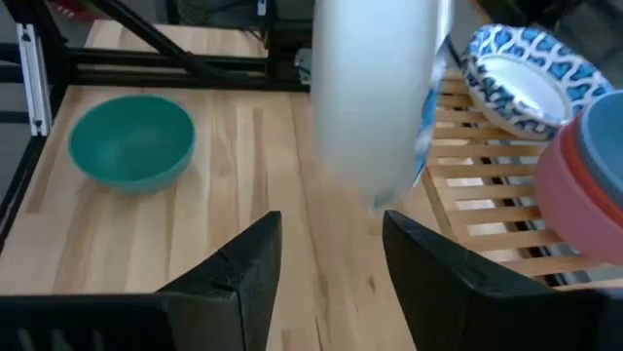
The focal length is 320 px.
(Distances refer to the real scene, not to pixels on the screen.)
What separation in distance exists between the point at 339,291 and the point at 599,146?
0.308 m

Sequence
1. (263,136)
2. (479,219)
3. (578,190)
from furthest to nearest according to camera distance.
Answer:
(263,136) > (479,219) > (578,190)

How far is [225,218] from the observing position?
444 millimetres

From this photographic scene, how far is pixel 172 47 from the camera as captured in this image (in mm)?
509

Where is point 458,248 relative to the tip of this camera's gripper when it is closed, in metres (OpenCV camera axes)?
(0.026, 0.000, -0.030)

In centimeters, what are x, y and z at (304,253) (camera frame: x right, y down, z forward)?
(-0.9, 10.9, 43.5)

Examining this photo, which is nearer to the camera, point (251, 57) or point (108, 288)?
point (108, 288)

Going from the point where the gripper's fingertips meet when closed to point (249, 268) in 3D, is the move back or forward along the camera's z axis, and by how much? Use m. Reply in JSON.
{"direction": "back", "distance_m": 0.043}

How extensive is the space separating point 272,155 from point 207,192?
119 mm

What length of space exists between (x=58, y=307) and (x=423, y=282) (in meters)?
0.073

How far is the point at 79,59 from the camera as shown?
0.540 metres

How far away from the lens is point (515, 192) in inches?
13.23

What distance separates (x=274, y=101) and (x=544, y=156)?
0.427 meters

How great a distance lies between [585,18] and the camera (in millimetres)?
2728

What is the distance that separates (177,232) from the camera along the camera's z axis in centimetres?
42.1

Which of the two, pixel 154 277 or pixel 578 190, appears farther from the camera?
pixel 154 277

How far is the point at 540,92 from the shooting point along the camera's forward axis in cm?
42.1

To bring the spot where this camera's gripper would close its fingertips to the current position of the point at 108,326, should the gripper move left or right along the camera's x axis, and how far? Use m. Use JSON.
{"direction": "left", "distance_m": 0.032}

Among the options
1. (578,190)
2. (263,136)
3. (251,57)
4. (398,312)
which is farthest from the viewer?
(251,57)

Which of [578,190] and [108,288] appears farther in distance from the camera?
[108,288]

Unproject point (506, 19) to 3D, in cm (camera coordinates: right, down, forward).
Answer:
(174.4, -136.9, 279.7)

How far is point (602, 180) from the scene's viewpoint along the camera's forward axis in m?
0.240

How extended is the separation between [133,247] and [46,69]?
32.4 centimetres

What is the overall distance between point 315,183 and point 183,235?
0.207 metres

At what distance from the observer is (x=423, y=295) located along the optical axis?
0.260 ft

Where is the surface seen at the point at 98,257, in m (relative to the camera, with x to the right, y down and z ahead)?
(-0.260, 0.103, 0.385)

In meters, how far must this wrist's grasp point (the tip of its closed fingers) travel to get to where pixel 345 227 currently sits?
0.367
